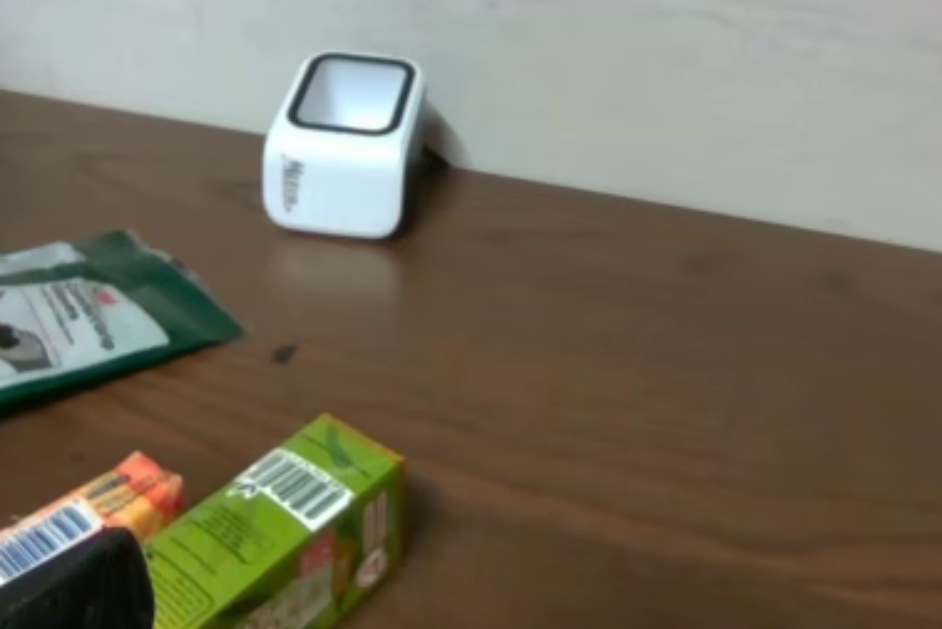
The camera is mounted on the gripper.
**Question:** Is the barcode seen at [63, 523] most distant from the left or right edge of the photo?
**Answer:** Right.

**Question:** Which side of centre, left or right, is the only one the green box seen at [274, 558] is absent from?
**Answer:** Right.

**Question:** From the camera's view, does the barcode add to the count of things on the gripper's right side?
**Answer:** No.

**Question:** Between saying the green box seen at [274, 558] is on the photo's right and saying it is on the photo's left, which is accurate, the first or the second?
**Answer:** The second.

